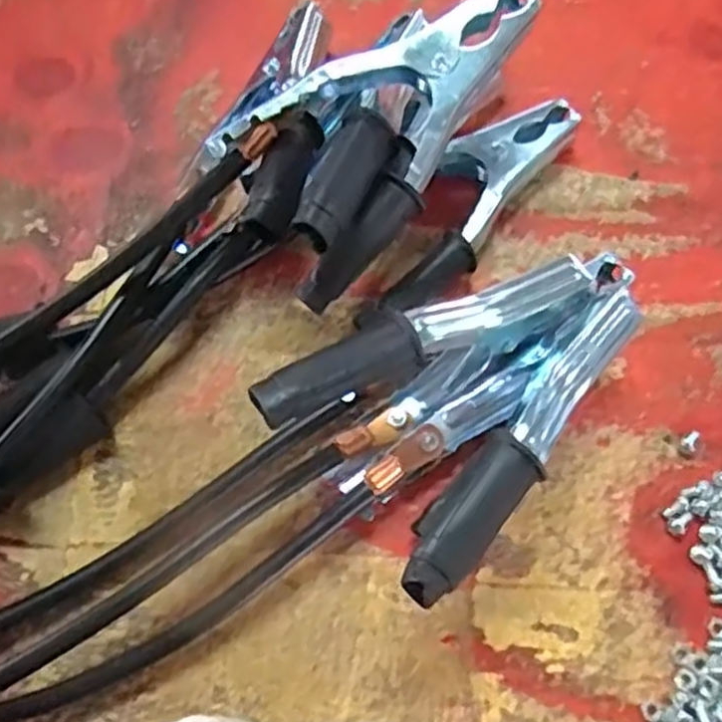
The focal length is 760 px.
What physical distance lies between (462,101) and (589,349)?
10.7 cm

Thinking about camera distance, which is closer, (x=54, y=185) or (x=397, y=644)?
(x=397, y=644)

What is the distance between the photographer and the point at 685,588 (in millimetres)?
310

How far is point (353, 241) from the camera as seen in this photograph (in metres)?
0.294

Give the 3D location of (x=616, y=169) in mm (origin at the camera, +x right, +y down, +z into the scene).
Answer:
(127, -95, 375)

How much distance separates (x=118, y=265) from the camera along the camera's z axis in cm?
31.5

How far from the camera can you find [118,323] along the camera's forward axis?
32.4 centimetres

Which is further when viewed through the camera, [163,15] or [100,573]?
[163,15]

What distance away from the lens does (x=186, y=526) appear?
0.310m

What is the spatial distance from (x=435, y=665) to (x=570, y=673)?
2.12 inches

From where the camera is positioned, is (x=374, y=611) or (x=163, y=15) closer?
(x=374, y=611)

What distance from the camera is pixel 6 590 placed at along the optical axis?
31.2 centimetres

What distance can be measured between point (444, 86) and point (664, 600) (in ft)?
0.738

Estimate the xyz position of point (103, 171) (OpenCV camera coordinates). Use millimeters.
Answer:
(-125, -91, 373)

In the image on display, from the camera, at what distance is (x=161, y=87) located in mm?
390

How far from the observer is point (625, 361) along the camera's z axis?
34.2cm

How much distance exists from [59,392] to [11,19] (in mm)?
222

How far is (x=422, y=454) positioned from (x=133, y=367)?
0.416 ft

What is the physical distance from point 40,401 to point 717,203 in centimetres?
32.0

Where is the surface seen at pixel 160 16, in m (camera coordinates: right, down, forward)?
(-0.104, -0.180, 0.403)

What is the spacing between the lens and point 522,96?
386 millimetres
